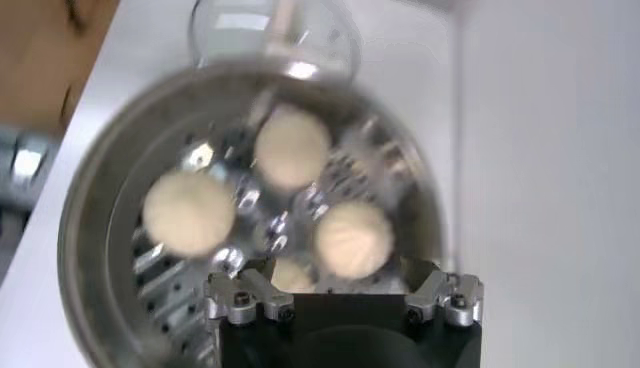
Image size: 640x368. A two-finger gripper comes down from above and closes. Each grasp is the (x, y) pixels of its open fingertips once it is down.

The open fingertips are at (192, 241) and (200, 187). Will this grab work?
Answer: No

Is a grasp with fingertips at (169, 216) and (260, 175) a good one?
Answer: No

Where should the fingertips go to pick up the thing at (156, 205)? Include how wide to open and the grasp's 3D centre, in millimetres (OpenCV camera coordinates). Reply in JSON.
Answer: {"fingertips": [[144, 246], [235, 184]], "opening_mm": 90, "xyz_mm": [-114, 25, 284]}

